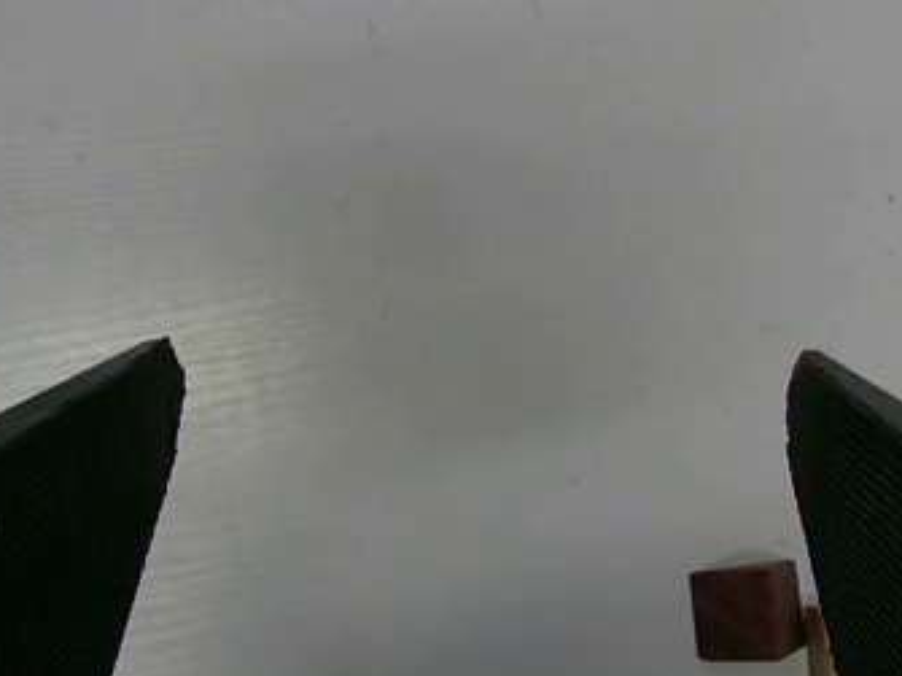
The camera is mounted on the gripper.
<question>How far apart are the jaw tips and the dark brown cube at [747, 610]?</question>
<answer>9.9 inches.</answer>
